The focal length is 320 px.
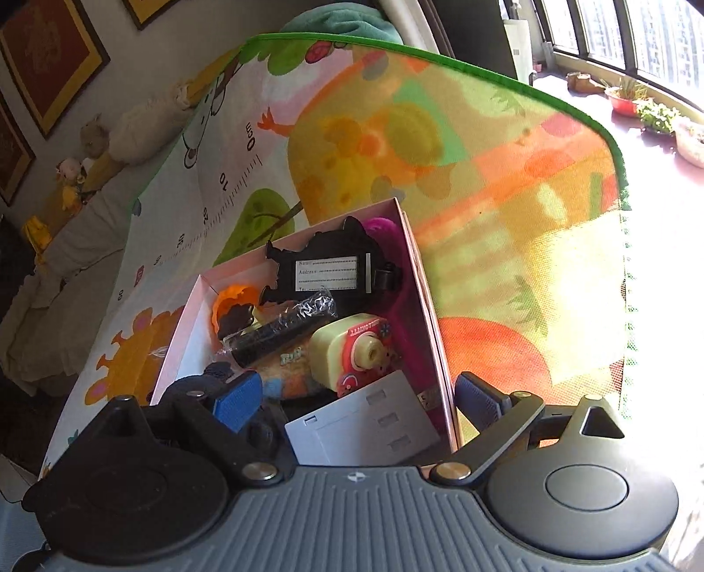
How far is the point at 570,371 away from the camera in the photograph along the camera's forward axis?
0.164m

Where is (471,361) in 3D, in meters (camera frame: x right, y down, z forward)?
(0.076, 0.042, 0.201)

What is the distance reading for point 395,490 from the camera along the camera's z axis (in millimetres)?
53

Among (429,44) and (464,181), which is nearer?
(464,181)

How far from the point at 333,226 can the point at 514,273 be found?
0.143 m

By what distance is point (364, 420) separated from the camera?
149 millimetres

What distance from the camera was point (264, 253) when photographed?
0.892 feet

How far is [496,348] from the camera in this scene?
19.9 centimetres

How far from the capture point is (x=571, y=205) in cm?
21.0

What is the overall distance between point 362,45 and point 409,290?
30.0 centimetres

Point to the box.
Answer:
[416,269]

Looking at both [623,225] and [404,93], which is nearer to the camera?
[623,225]

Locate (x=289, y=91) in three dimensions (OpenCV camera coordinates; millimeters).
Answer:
(-87, -268, 362)

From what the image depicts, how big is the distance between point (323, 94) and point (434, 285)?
26.3cm

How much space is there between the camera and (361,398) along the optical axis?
154 millimetres

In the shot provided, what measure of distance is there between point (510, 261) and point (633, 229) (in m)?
0.104

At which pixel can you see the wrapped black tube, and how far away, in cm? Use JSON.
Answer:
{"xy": [281, 328], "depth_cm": 21.7}

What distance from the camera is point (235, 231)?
473mm

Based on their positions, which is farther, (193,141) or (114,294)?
(114,294)
